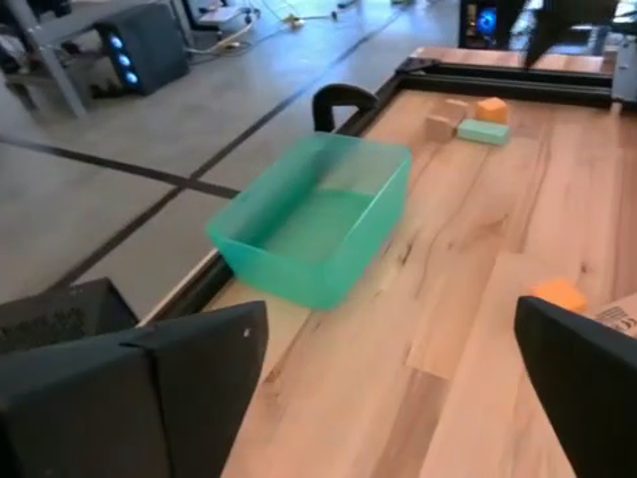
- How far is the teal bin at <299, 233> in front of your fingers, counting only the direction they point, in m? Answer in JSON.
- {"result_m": 0.335}
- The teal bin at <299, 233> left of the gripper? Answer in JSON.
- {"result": true}
